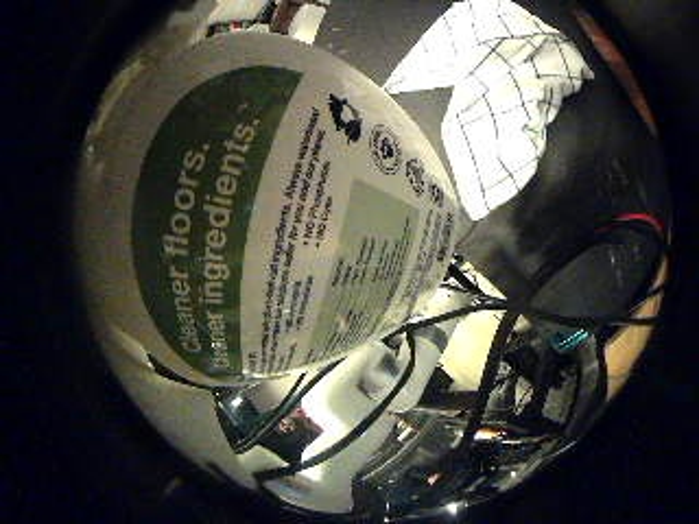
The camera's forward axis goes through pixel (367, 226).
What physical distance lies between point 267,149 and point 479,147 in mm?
267

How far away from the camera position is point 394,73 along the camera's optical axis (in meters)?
0.248

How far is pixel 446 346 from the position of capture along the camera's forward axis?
12.45 inches

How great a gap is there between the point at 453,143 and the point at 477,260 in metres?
0.217

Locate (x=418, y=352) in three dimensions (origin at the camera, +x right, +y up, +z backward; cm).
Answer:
(9.5, -26.9, -27.4)

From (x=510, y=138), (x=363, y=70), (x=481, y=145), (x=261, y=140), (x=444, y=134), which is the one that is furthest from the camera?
(x=363, y=70)

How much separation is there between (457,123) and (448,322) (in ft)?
1.369

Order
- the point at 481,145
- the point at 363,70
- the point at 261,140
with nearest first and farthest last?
the point at 261,140 → the point at 481,145 → the point at 363,70

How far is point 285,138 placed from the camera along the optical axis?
3.0 centimetres

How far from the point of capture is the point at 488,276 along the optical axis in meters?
0.264

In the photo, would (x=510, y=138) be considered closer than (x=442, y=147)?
Yes

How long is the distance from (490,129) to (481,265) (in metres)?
0.233

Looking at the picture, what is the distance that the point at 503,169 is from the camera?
0.599ft

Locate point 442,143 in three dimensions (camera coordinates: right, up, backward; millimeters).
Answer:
(123, 138, -258)

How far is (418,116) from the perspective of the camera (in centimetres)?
27.0

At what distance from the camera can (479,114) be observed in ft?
0.610

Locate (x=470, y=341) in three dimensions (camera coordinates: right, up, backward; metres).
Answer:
(0.878, -1.070, -1.109)

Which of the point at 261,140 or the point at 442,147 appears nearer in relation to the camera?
the point at 261,140

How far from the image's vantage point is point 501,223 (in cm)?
22.8

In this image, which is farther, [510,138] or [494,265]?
[494,265]

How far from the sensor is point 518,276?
220mm

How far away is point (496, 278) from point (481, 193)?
0.545 feet

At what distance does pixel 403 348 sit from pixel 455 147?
16.62 inches
